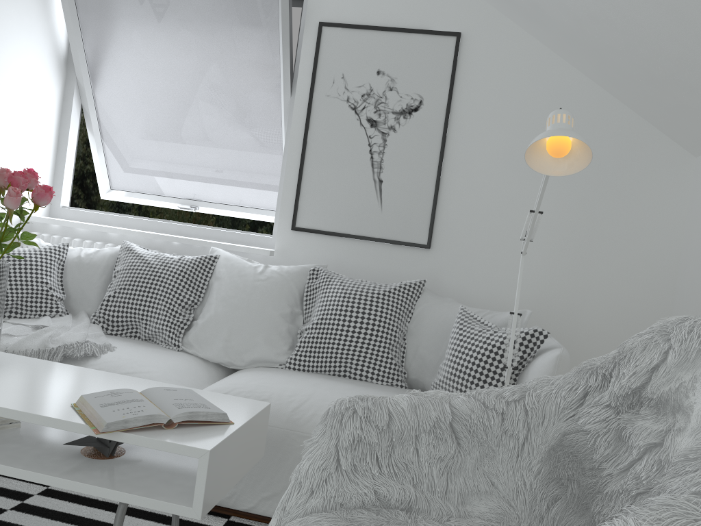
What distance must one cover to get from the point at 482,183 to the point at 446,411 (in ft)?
5.99

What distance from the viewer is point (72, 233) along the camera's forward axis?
3367 mm

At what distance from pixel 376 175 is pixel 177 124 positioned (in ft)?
4.26

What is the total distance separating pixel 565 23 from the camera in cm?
257

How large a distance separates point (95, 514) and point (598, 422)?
64.7 inches

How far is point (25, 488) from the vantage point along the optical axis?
2.14 metres

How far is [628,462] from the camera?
1.15m

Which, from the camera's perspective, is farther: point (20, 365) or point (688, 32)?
point (688, 32)

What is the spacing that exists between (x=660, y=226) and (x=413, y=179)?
3.85 feet

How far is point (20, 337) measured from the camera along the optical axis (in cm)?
237

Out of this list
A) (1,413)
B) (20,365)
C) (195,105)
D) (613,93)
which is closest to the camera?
(1,413)

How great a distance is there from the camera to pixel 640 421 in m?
1.19

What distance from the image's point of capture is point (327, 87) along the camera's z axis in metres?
3.10

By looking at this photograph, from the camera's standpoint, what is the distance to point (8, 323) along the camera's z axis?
2.52 metres

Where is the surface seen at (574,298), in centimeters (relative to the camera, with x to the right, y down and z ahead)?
(107, 17, 291)

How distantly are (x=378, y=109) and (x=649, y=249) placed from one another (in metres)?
1.46

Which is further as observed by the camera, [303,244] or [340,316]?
[303,244]

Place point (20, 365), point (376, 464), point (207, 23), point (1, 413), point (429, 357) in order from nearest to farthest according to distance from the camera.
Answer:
point (376, 464) → point (1, 413) → point (20, 365) → point (429, 357) → point (207, 23)

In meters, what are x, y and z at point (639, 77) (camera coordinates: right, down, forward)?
(1.20, -0.77, 2.51)

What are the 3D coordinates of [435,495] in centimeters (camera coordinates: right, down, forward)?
(18, 49, 129)

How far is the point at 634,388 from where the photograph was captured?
123 centimetres

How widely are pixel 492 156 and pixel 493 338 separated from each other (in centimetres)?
115

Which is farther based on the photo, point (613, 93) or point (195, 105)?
point (195, 105)
